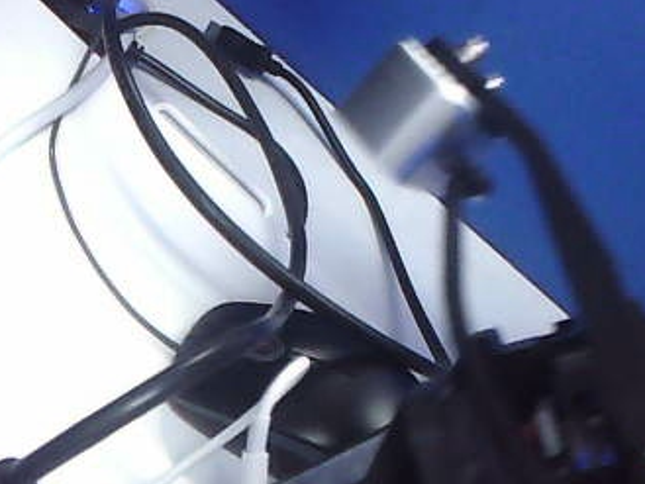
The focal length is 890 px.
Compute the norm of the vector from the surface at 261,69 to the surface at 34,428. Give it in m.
Around 0.349 m
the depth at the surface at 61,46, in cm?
Around 42.8 cm
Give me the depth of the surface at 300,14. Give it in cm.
Around 59.4 cm
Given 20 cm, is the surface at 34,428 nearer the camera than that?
No
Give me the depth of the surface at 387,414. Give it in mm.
Around 314 mm
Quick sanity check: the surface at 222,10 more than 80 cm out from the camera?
No
